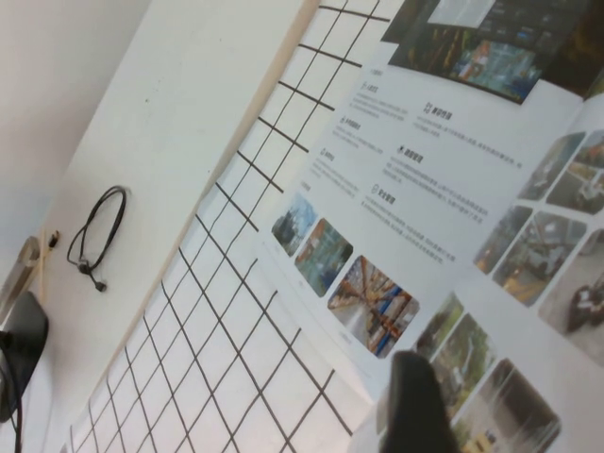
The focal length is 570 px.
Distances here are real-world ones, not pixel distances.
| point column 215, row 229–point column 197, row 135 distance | 6.6 inches |
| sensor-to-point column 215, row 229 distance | 21.8 inches |
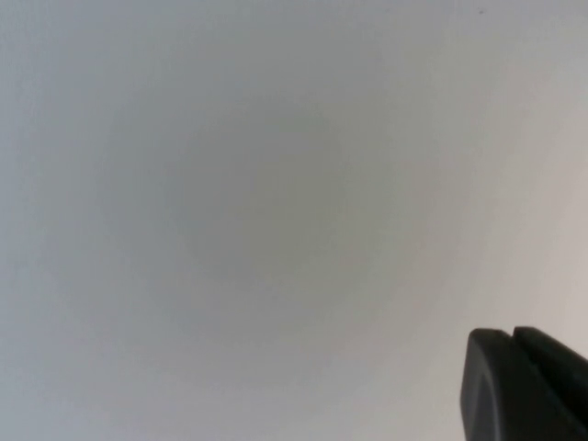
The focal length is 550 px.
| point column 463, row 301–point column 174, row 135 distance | 10.9 inches |
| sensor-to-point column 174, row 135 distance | 16.4 inches |
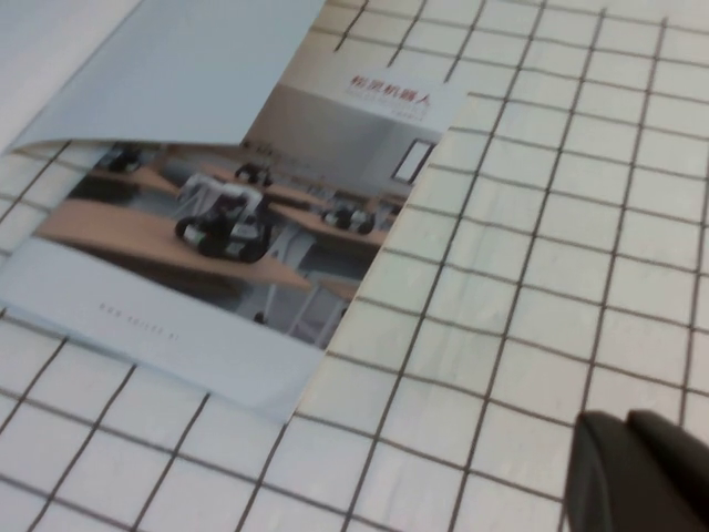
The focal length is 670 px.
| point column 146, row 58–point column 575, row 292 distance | 13.7 inches |
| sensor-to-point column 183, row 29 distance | 20.0 inches |
